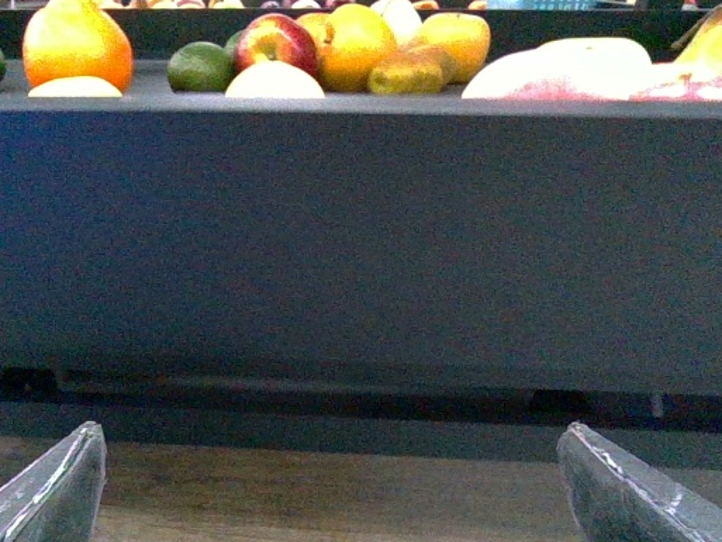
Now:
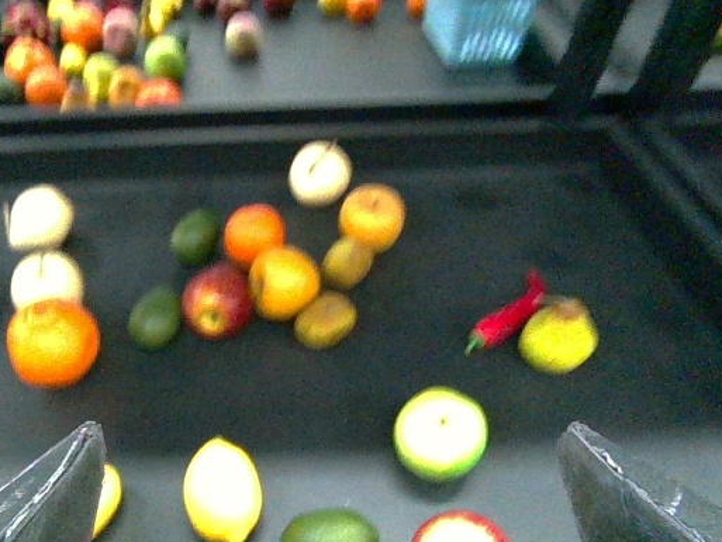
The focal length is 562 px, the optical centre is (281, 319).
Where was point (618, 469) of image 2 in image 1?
on the gripper
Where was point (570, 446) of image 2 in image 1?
on the gripper
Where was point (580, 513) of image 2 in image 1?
on the gripper
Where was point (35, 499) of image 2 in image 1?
on the gripper
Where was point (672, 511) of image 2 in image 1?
on the gripper
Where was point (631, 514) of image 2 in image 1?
on the gripper
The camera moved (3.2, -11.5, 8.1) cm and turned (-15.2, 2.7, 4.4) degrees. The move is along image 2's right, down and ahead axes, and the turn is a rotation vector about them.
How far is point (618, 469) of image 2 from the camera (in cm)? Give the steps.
In image 1: it moves with the camera, so can't triangulate
Estimated depth ≈ 8.4 cm
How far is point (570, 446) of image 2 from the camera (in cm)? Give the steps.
In image 1: it moves with the camera, so can't triangulate
Estimated depth ≈ 9.6 cm
